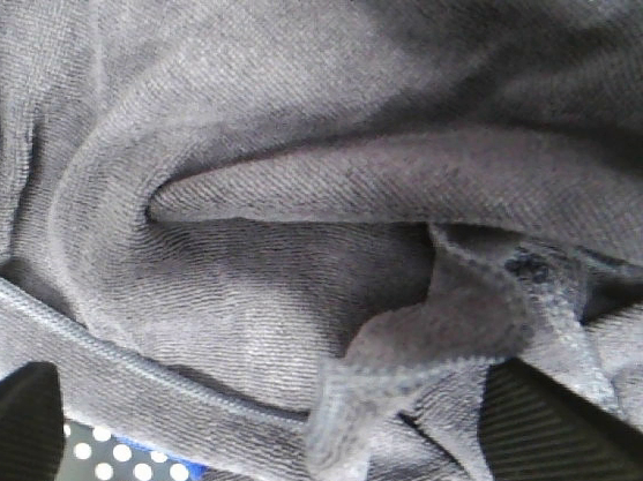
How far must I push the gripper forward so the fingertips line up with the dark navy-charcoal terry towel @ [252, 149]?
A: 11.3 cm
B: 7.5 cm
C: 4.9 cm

C

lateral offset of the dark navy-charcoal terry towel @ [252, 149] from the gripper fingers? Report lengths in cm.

left: 0.4 cm

